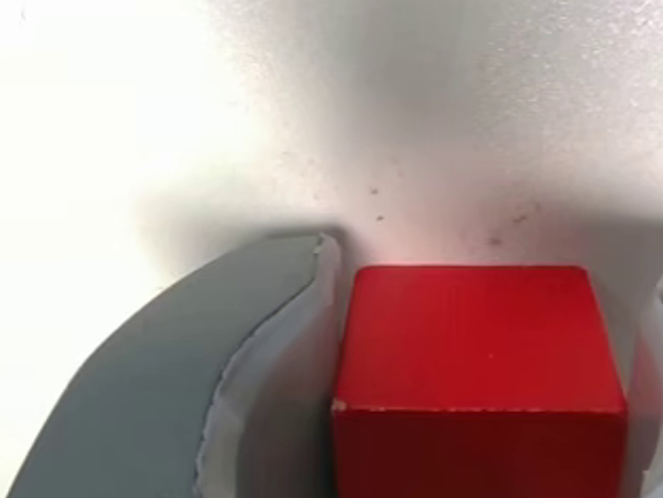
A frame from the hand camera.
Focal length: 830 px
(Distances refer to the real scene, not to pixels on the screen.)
Straight-line distance, the spot at (357, 361) to the spot at (286, 66): 48 millimeters.
Of the spot at (566, 490) and the spot at (201, 228), the one farther from the camera is the spot at (201, 228).
Looking through the camera, the spot at (286, 66) is about 131 millimeters away.
Looking through the camera, the spot at (357, 361) is about 119 millimeters away.
